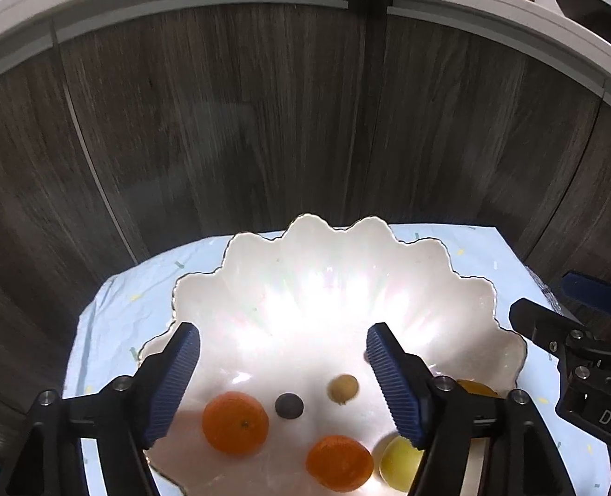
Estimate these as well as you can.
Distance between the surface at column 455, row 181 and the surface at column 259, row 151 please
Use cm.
Around 30.8 cm.
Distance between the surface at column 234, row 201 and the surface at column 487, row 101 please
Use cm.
Around 39.5 cm.
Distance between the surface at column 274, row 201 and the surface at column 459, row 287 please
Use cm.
Around 32.8 cm.
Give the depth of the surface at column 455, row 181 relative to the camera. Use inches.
It's 15.9 in away.
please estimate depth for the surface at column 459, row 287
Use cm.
Its depth is about 22.4 cm.
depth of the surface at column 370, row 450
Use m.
It's roughly 0.172 m from the lens.
